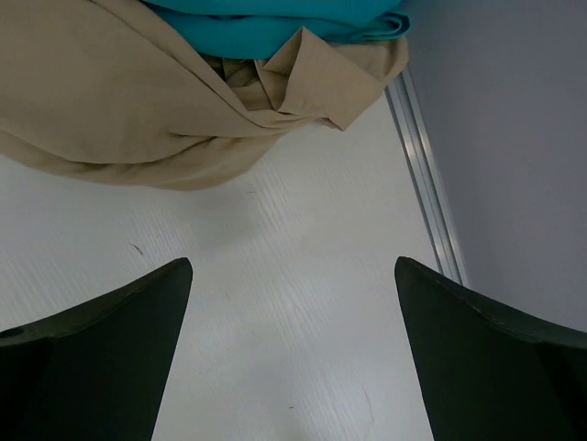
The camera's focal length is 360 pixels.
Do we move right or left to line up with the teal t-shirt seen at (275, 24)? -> left
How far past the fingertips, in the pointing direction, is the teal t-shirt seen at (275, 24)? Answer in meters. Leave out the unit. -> 0.199
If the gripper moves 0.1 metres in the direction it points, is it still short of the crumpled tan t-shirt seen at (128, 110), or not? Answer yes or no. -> yes
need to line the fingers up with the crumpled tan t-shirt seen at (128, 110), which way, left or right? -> left
